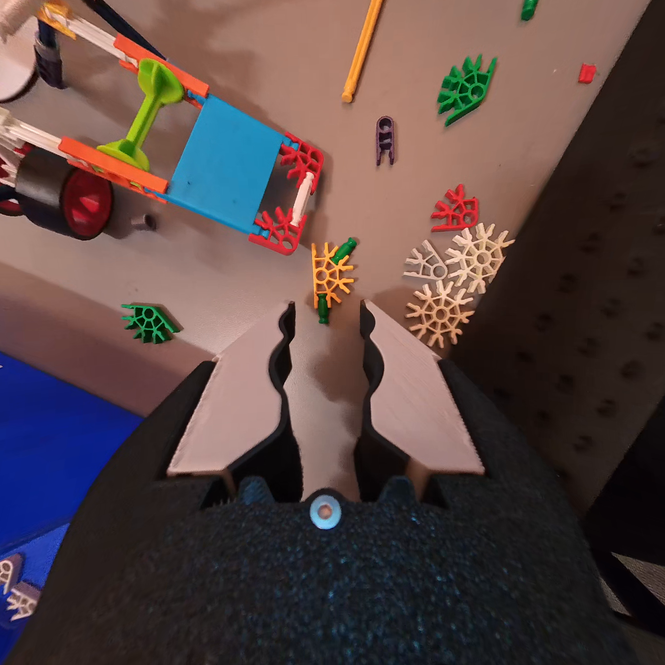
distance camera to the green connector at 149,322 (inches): 6.9
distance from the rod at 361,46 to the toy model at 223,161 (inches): 4.0
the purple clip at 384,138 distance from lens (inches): 6.3
